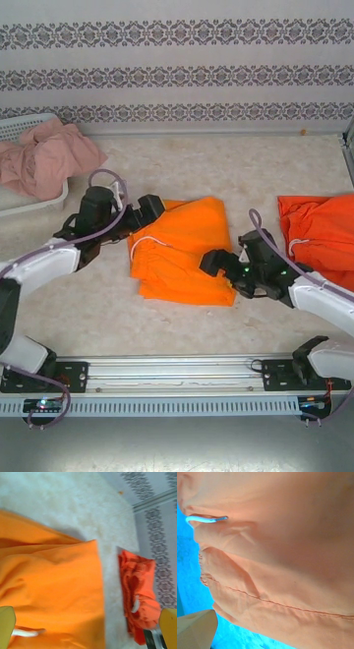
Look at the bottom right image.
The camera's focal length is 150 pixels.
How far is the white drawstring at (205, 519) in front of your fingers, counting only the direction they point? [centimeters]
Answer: 11.8 cm
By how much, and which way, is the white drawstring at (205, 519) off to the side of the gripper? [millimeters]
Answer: 103 mm left
